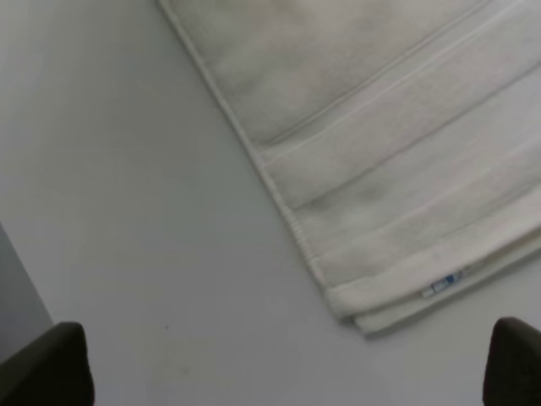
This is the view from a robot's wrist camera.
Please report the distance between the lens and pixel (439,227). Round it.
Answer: approximately 10 inches
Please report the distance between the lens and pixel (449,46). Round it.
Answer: approximately 10 inches
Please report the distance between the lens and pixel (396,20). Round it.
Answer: approximately 10 inches
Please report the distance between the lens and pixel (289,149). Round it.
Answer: approximately 11 inches
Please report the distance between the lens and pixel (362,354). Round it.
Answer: approximately 11 inches
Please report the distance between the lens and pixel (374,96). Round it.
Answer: approximately 11 inches
